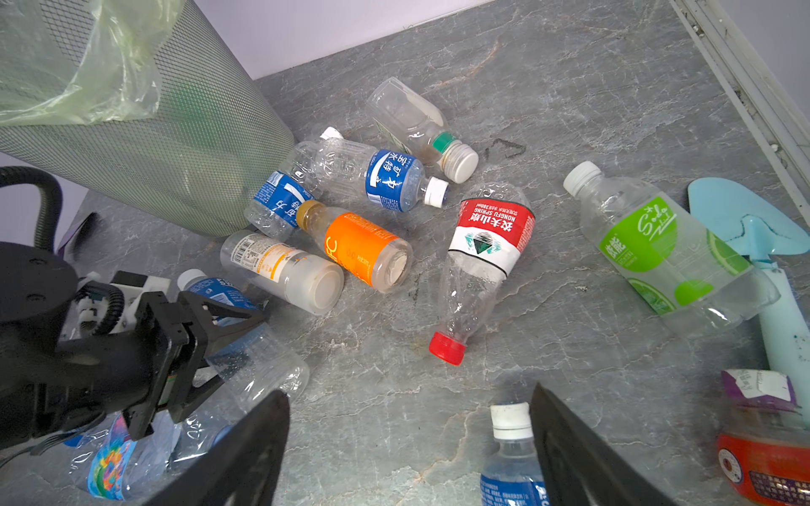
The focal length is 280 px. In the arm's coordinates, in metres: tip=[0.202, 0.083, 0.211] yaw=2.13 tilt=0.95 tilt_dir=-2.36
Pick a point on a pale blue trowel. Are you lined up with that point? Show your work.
Pale blue trowel: pixel (735, 213)
Spot straight below the gripper: (469, 395)
Error right in the image ≈ 0.241 m
Error up in the image ≈ 0.130 m
Image right, in the arm's axes = (cos(yaw), sin(yaw)) = (cos(2.13), sin(2.13)) = (-0.531, 0.848)
Image up, in the arm's axes = (-sin(yaw), cos(yaw)) = (-0.848, -0.531)
Move = error right * image right + error up * image up = 0.241 * (-0.531, 0.848) + 0.130 * (-0.848, -0.531) = (-0.238, 0.135) m
Goal = tip + move = (0.202, 0.083) + (-0.238, 0.135) = (-0.036, 0.218) m
Length of the move = sqrt((-0.238)^2 + 0.135^2) = 0.274 m
Lined up (within 0.02 m)? 0.274 >= 0.02, so no
